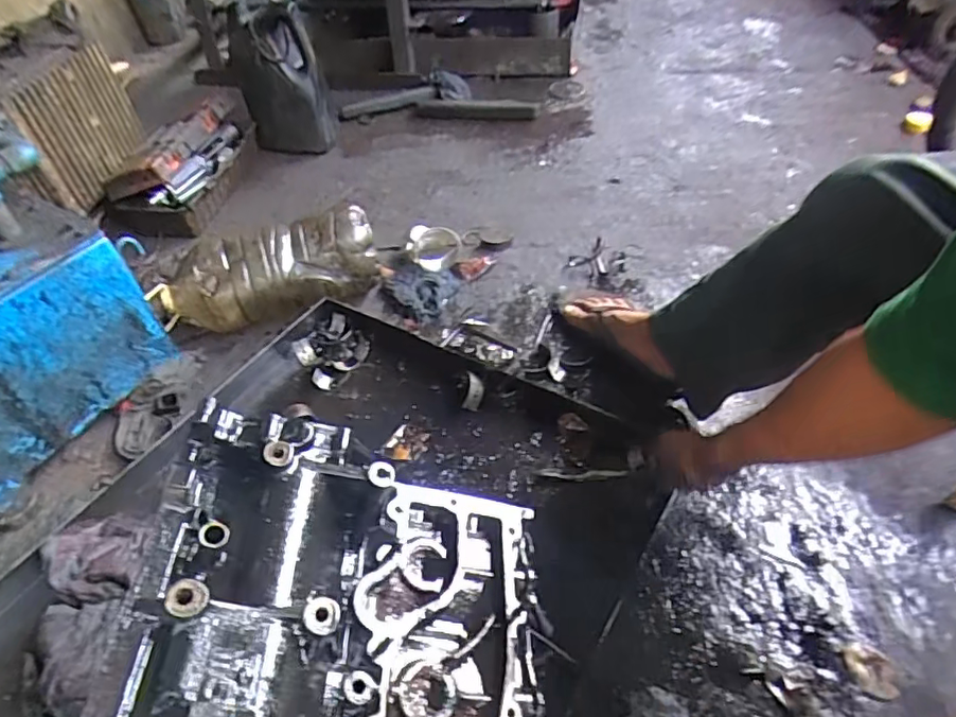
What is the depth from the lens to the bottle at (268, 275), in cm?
112.1
